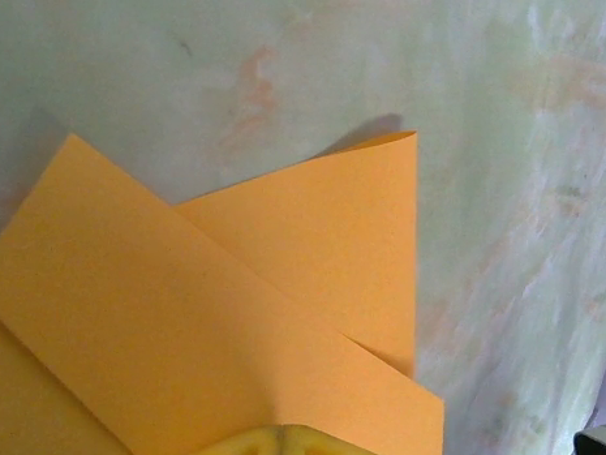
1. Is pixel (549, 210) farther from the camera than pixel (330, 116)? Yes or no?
Yes
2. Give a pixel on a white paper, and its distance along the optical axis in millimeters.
I don't see a white paper.
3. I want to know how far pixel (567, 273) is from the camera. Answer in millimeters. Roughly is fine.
Close to 268mm.
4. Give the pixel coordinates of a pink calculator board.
I can't find the pink calculator board in this picture.
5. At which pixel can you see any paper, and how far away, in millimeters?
(184, 286), 67mm
